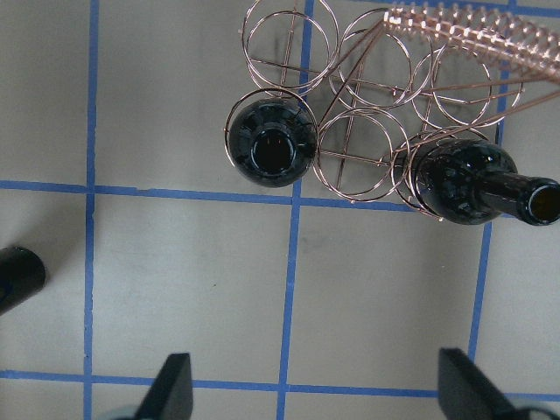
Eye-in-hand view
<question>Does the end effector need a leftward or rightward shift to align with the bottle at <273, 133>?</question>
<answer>left</answer>
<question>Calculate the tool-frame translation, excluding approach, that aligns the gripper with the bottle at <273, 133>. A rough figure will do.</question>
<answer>2 cm to the left, 9 cm up</answer>
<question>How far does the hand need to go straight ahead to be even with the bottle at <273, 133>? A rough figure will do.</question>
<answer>approximately 7 cm</answer>
